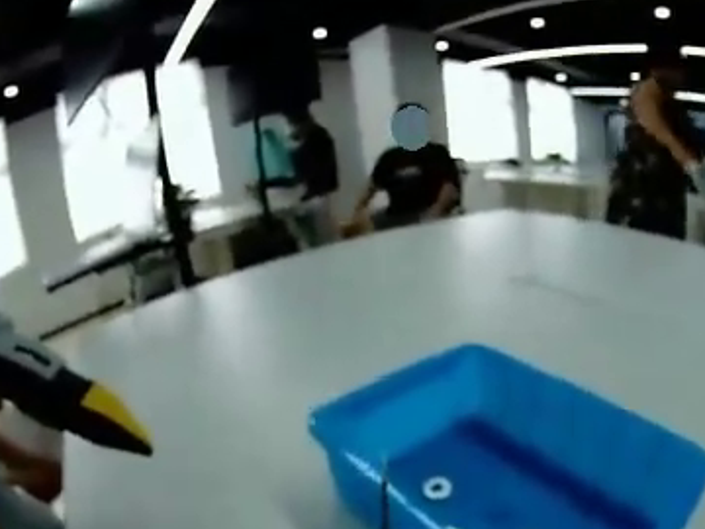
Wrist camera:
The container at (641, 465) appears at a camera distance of 14.6cm.
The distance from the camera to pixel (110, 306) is 378.1cm.
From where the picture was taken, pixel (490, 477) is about 20.0cm away.
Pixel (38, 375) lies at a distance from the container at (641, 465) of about 32.0cm.
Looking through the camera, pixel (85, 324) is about 358.9cm away.
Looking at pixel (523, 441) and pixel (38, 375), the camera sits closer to pixel (38, 375).
